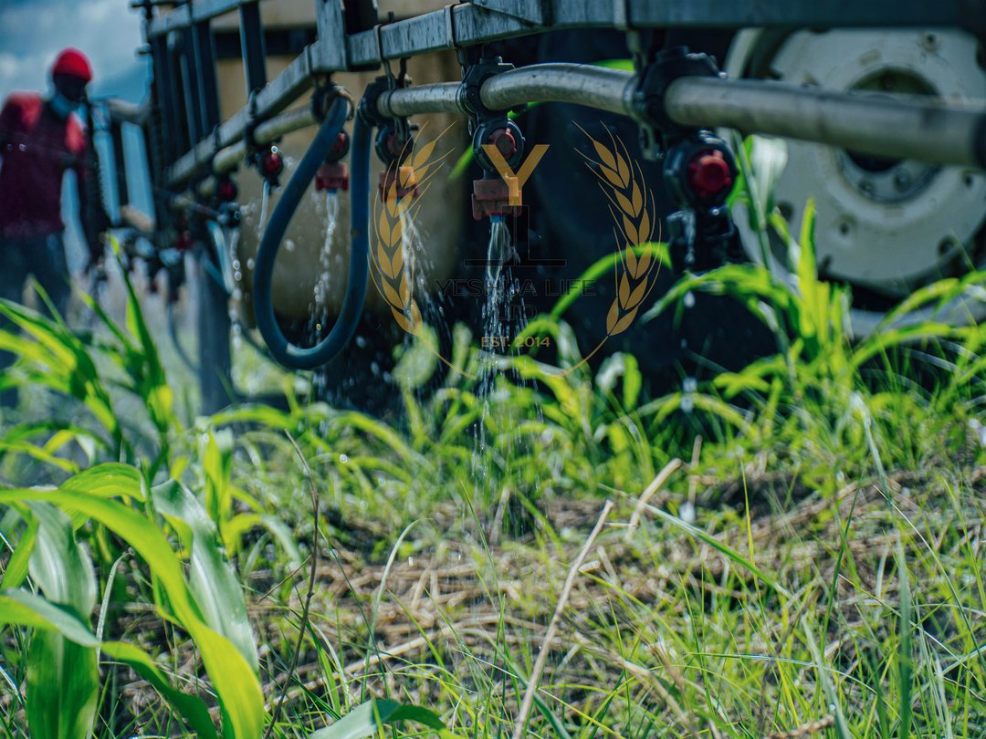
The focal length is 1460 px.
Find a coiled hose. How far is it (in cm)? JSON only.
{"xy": [356, 246], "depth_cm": 224.6}
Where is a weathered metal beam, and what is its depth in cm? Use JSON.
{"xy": [242, 119], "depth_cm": 267.7}
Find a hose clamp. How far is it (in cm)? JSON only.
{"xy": [662, 82], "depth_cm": 165.2}
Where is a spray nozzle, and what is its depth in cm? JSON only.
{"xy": [334, 167], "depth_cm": 233.2}
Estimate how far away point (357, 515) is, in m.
2.84
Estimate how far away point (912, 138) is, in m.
1.43
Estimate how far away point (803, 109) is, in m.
1.50
